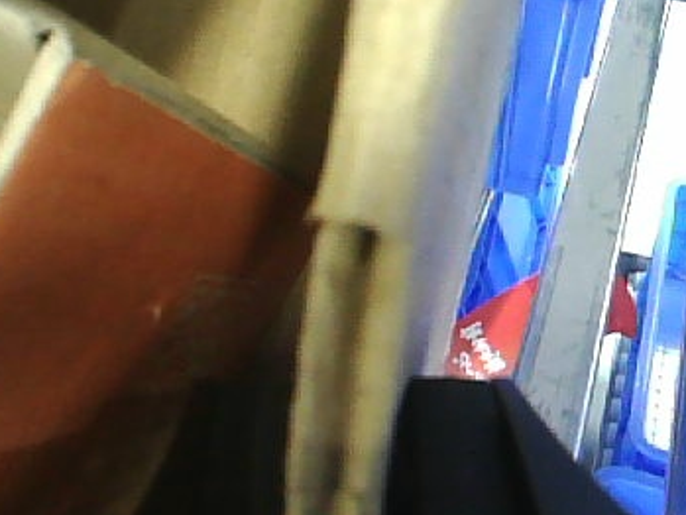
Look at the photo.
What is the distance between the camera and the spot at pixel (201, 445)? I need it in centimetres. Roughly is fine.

Maybe 9cm.

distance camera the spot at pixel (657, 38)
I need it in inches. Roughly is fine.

Roughly 25in.

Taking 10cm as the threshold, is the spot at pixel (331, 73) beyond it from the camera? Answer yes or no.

yes

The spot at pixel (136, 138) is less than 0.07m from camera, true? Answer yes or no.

no

